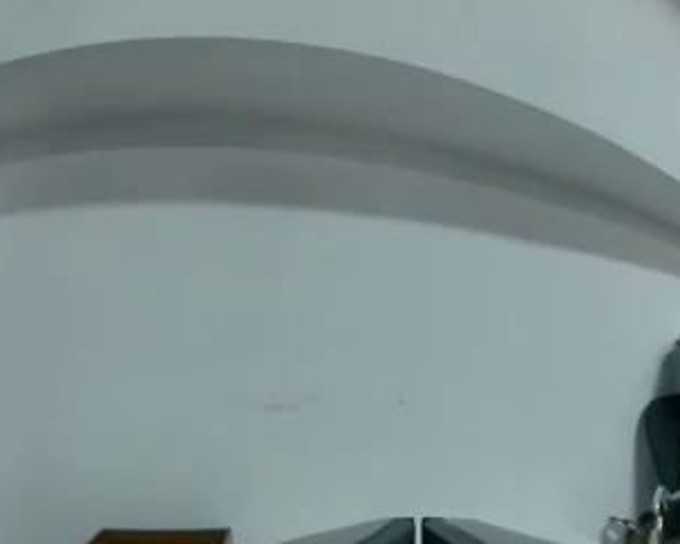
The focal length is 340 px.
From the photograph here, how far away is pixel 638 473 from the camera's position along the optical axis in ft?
1.62

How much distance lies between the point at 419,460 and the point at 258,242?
1.325 ft

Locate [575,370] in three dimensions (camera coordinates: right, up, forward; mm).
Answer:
(454, -178, 530)

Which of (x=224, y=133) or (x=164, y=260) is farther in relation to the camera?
(x=224, y=133)

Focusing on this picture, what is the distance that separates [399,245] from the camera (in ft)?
1.76

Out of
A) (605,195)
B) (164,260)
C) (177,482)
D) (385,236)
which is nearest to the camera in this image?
(177,482)

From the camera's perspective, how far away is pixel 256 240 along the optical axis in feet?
1.65

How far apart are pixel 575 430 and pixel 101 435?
2.627ft

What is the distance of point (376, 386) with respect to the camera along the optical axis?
469mm

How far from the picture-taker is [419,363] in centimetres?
48.8

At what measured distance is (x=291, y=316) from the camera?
47.9cm

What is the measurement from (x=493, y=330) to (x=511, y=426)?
173mm

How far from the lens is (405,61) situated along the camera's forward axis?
422 millimetres

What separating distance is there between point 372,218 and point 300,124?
196mm

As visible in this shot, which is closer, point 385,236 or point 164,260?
point 164,260

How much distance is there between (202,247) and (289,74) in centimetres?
26.3

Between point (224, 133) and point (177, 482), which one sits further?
point (224, 133)

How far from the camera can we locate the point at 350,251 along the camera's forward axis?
51.8 cm

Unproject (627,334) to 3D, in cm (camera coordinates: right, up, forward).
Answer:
(63.8, -11.5, 57.7)

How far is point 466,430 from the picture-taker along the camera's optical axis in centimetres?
46.9

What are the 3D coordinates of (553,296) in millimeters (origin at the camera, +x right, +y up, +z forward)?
(404, -34, 563)

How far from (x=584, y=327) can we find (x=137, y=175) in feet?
2.74

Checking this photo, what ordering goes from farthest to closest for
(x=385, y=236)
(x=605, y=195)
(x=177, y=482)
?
1. (x=605, y=195)
2. (x=385, y=236)
3. (x=177, y=482)
